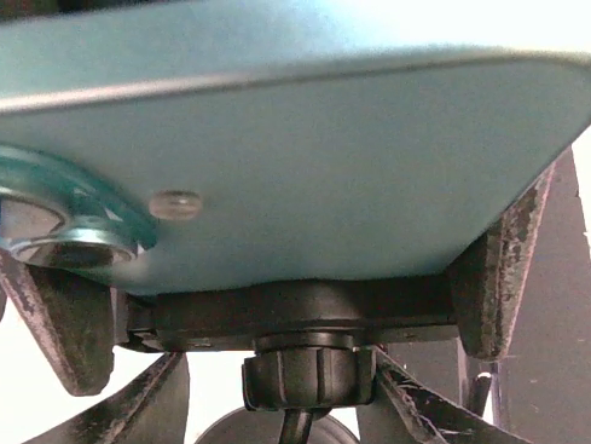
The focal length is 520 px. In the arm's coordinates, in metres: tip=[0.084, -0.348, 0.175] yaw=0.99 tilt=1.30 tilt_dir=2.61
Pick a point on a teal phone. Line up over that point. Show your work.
Teal phone: pixel (212, 144)
Where the gripper would land: (269, 353)
Error right in the picture ≈ 0.013 m, after correcting for the viewing angle (in raw pixels, the point is left of the landing spot)
Error up in the picture ≈ -0.009 m, after correcting for the viewing angle (in raw pixels, the point is above the landing spot)
Picture right, in the arm's axes = (cos(yaw), sin(yaw)) = (cos(0.99), sin(0.99)) = (0.549, 0.836)
Picture up, in the arm's axes = (-sin(yaw), cos(yaw)) = (-0.836, 0.549)
Move = error right × picture right + error up × picture up = 0.013 × (0.549, 0.836) + (-0.009) × (-0.836, 0.549) = (0.015, 0.006) m
Target = tip + move = (0.084, -0.348) + (0.015, 0.006) = (0.099, -0.342) m
Length of the move = √(0.015² + 0.006²) = 0.016 m
Lined up already (within 0.02 m)? 0.016 < 0.02, so yes
